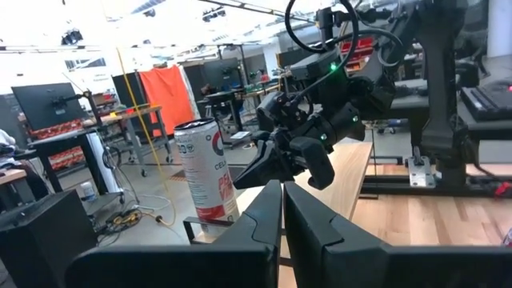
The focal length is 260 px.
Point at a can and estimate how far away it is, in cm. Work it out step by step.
Pixel: (203, 173)
Endpoints: (186, 177), (228, 167)
Size in pixels = √((228 - 186)² + (177 - 167)²) = 43 px
Actual size ≈ 5.6 cm
Distance = focal length × actual size / size in pixels = 260 × 5.6 / 43 = 33.9 cm
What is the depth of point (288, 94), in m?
0.357
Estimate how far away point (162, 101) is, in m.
5.281
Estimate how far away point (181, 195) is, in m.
3.074
